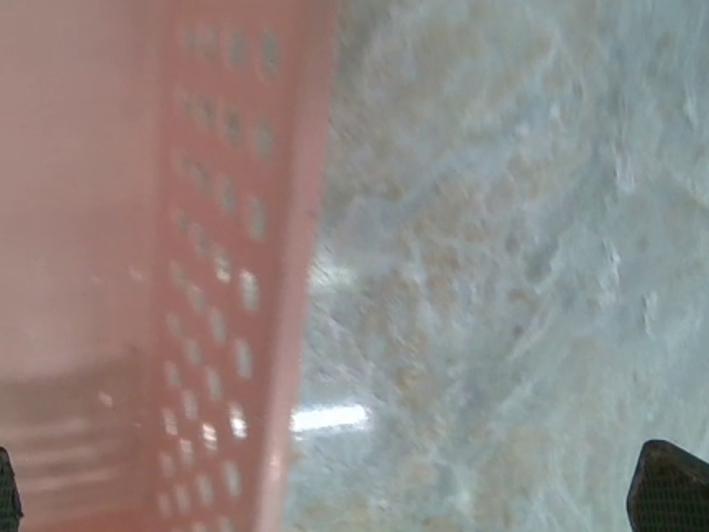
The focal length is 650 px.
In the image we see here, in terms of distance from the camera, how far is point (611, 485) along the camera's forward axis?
0.342 metres

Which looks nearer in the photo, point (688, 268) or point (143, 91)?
point (143, 91)

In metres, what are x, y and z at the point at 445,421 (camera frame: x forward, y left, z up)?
(0.267, -0.037, -0.064)

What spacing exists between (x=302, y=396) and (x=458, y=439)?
8.1 cm

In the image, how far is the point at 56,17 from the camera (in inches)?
6.01

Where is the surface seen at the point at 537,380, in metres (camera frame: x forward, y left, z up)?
(0.285, -0.079, -0.050)

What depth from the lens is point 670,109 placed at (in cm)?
26.5

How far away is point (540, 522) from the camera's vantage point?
0.325m

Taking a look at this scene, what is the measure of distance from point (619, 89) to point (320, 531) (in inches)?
8.14

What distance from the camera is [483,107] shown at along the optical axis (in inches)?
8.74

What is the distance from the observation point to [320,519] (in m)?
0.253

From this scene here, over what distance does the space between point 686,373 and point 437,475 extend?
0.501ft

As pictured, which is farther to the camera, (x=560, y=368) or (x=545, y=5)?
(x=560, y=368)

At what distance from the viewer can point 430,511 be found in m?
0.283

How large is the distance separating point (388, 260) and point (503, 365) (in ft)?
0.263

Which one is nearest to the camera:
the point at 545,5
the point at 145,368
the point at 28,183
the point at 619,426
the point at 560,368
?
the point at 28,183

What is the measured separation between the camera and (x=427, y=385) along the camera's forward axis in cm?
25.5

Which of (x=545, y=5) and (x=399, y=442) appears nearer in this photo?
(x=545, y=5)

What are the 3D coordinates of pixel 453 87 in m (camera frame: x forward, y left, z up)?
(0.213, -0.032, 0.059)

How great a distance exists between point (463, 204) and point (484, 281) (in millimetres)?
35

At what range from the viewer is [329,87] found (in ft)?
0.639

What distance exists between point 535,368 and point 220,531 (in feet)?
0.562

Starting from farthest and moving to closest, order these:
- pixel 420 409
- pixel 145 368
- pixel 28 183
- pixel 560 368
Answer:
1. pixel 560 368
2. pixel 420 409
3. pixel 145 368
4. pixel 28 183
